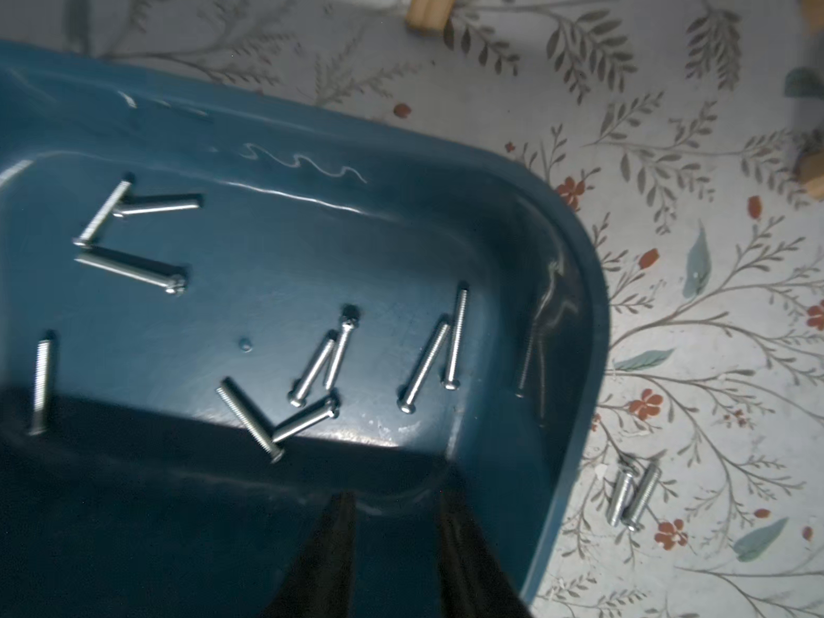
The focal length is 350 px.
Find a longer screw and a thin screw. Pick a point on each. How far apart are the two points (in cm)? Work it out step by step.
Longer screw: at (648, 484), depth ~ 18.3 cm
Thin screw: at (406, 403), depth ~ 16.8 cm
Gap across the image ~ 13.3 cm
Depth gap = 18.3 - 16.8 = 1.5 cm
Distance = sqrt(gap across the image**2 + depth gap**2) = sqrt(13.3**2 + 1.5**2) = 13.4 cm
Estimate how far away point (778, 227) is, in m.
0.164
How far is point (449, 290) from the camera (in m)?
0.163
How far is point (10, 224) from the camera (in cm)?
14.7
